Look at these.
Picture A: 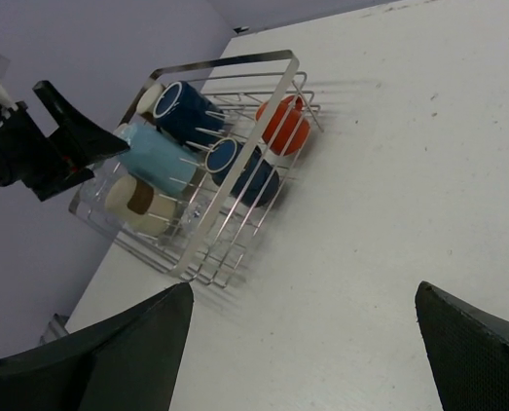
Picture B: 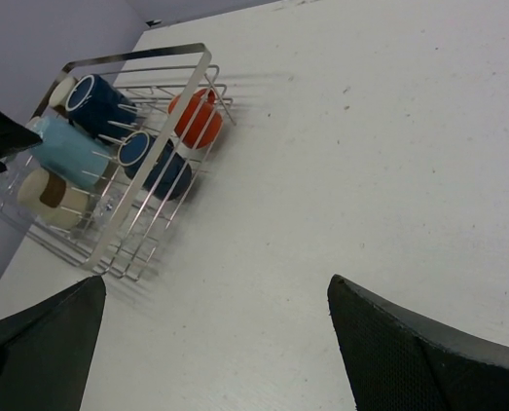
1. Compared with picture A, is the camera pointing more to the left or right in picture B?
Right.
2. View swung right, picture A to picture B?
Yes.
